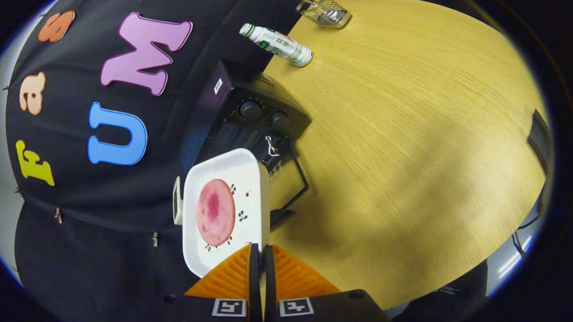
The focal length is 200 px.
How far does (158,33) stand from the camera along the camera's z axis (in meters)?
0.475

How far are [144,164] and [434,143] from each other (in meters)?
1.022

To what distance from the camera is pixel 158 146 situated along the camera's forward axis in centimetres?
75.4

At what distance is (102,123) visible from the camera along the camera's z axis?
559mm

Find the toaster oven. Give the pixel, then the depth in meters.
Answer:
(253, 120), 0.344 meters

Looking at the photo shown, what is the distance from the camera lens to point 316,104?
0.410 m

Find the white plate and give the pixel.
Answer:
(225, 175)

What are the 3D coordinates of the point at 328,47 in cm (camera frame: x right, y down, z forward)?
(11.1, -31.4, 40.2)

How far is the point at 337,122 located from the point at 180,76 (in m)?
0.641

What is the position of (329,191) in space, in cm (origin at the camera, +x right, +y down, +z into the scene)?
(7.6, 6.0, 34.0)

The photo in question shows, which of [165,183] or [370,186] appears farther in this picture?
[165,183]

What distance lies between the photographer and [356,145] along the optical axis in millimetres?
316

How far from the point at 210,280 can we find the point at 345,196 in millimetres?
265

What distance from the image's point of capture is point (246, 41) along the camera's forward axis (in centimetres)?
64.7

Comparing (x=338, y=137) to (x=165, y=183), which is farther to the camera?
(x=165, y=183)

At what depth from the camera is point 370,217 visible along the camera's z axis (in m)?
0.268

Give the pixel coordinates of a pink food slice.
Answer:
[215,212]

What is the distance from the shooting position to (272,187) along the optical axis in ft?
1.517

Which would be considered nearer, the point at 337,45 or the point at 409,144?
the point at 409,144

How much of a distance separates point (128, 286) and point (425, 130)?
149.6 centimetres
